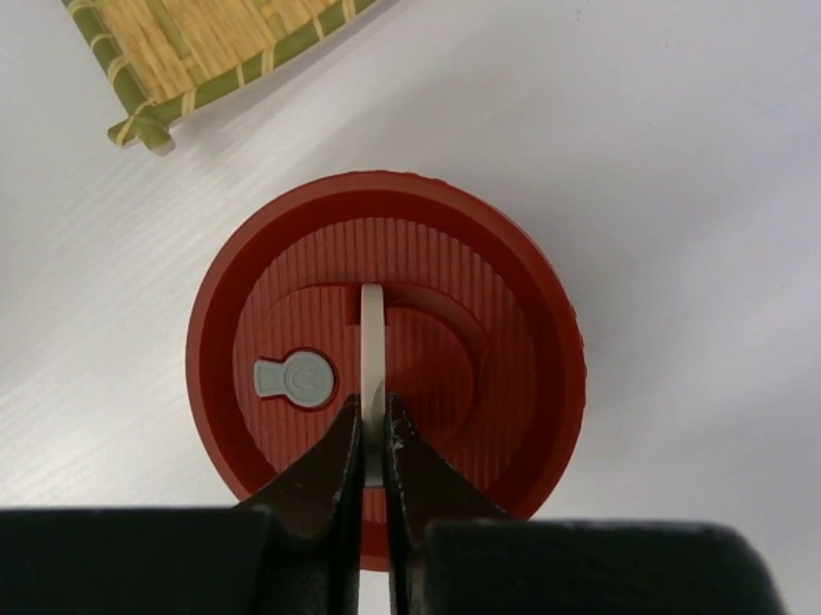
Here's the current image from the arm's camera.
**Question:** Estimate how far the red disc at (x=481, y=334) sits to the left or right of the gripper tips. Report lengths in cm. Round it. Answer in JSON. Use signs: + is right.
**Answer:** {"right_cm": 3}

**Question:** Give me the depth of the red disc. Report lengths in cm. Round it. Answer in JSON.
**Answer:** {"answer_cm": 15}

